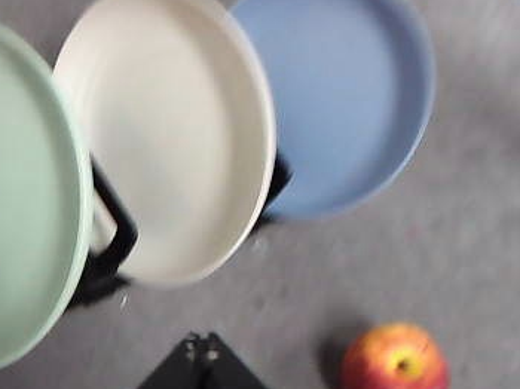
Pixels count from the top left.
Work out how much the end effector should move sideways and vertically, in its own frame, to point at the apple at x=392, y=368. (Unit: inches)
right: 5.4, then down: 7.7
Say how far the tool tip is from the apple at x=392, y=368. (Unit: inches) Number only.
15.0
